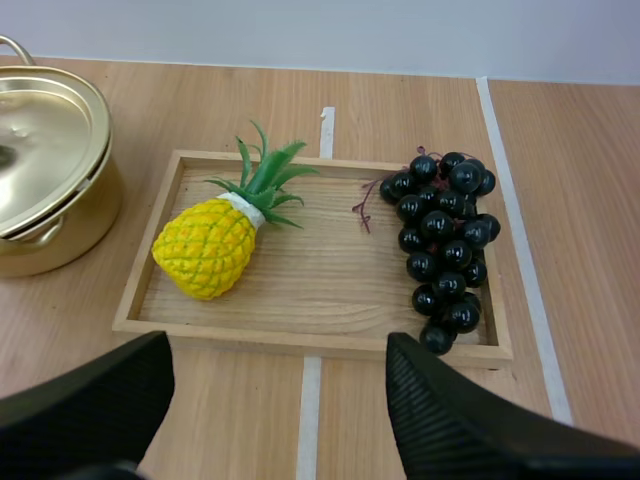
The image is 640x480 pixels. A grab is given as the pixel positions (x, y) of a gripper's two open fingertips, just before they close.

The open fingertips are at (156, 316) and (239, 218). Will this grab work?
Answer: No

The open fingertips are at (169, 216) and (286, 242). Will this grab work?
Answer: Yes

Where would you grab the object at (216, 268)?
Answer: [[166, 219], [274, 267]]

